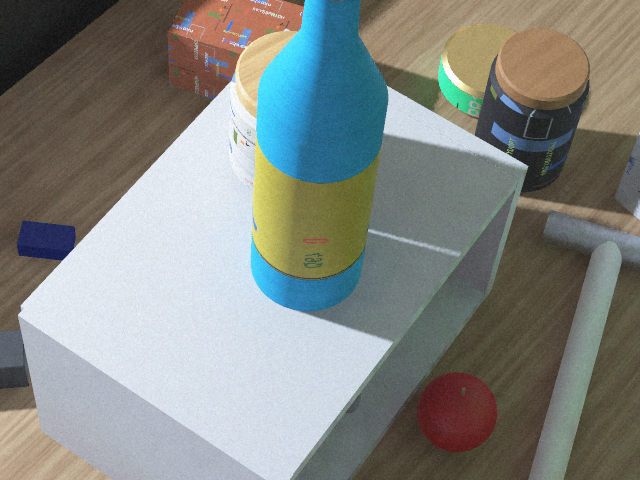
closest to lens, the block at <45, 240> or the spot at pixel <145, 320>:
spot at pixel <145, 320>
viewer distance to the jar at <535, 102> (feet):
4.0
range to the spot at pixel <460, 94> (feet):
4.4
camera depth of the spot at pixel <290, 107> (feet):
2.9
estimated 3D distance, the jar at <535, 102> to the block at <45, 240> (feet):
1.3
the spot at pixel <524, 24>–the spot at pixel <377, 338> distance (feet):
1.6
